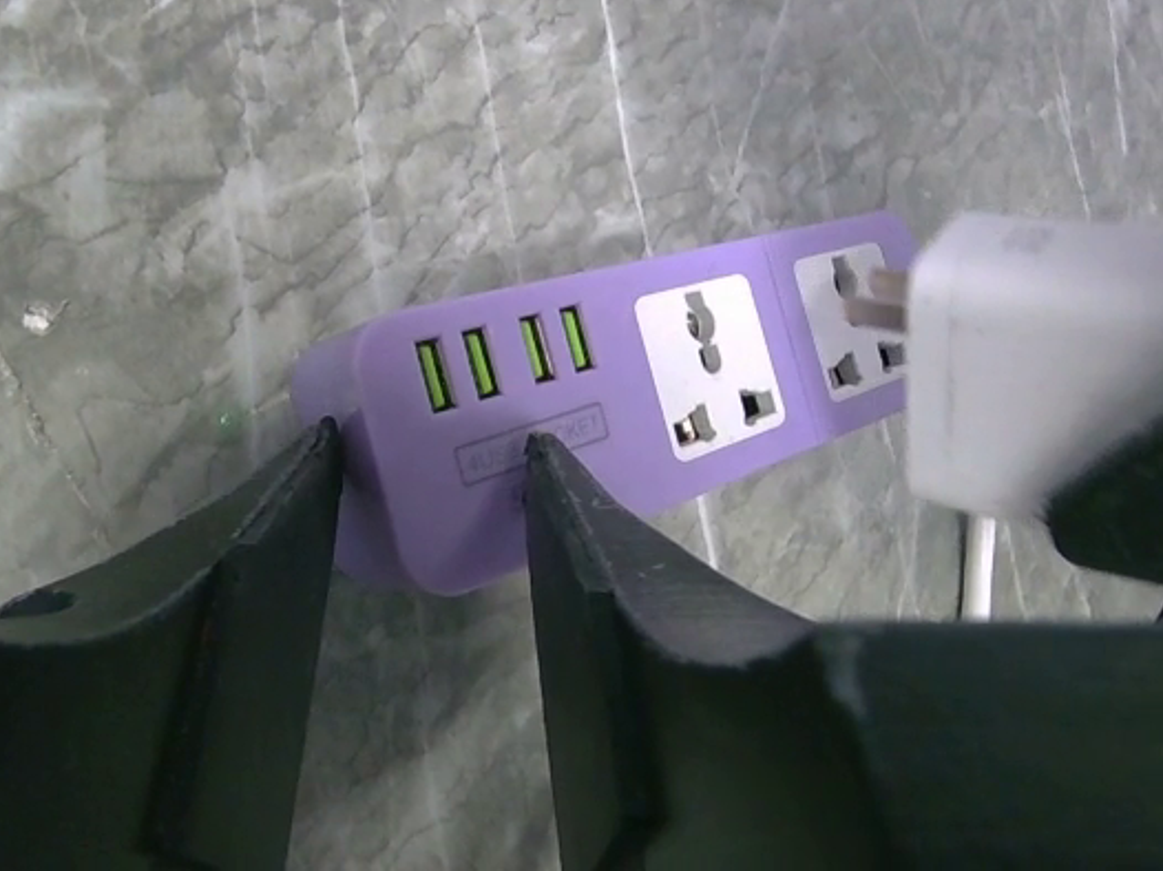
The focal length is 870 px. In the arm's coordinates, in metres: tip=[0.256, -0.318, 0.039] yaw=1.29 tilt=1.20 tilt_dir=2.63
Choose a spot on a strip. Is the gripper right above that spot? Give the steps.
Strip: at (646, 385)
Spot straight below the gripper: (431, 449)
Gap right in the image ≈ 0.042 m
Gap up in the image ≈ 0.015 m
Image right, in the arm's axes = (cos(yaw), sin(yaw)) = (cos(1.29), sin(1.29)) = (0.277, 0.961)
Image up, in the arm's axes = (-sin(yaw), cos(yaw)) = (-0.961, 0.277)
Move = gap right · image right + gap up · image up = 0.042 · (0.277, 0.961) + 0.015 · (-0.961, 0.277) = (-0.003, 0.045) m
Goal = tip + move = (0.256, -0.318) + (-0.003, 0.045) = (0.253, -0.273) m
Length of the move = √((-0.003)² + 0.045²) = 0.045 m
Lined up (within 0.02 m)? 0.045 ≥ 0.02, so no
